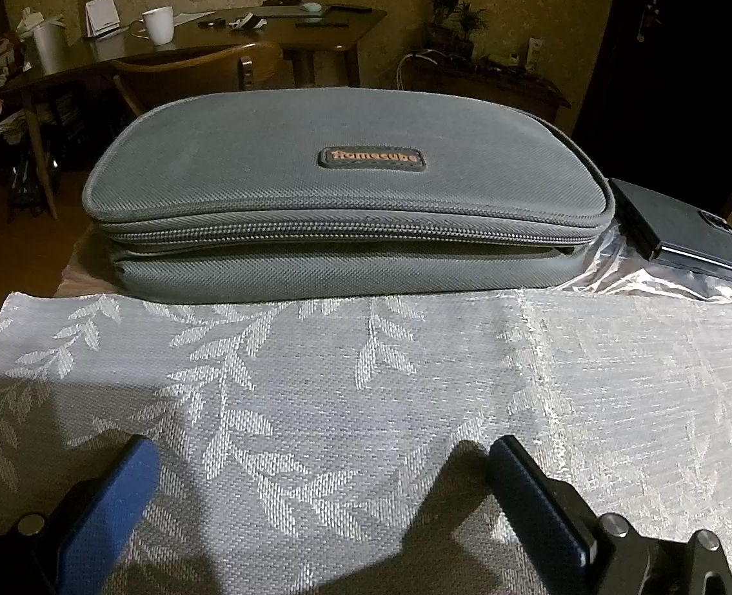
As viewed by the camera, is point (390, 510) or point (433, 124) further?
point (433, 124)

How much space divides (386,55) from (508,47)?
483mm

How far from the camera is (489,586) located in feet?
0.282

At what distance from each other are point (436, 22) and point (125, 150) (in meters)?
1.487

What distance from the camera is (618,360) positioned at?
142mm

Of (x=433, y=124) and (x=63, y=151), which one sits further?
(x=63, y=151)

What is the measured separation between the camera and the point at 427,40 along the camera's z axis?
124.1 cm

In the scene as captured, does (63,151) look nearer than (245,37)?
No

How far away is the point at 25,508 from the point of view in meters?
0.079

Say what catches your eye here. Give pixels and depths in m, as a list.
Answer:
- pale leaf-patterned placemat (357, 379): 0.126 m
- grey zipped pouch (344, 217): 0.125 m

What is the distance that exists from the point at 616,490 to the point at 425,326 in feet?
0.309

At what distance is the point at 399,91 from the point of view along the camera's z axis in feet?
0.627

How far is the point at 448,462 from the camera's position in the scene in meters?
0.111

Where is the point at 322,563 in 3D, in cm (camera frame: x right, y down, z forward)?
(-1.0, 7.0, 8.8)

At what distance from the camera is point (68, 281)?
5.57 inches

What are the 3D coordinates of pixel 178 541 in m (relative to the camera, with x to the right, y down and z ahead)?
(-0.051, 0.067, 0.086)

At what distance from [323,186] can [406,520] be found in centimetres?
10.6

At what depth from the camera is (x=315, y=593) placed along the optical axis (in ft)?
0.270
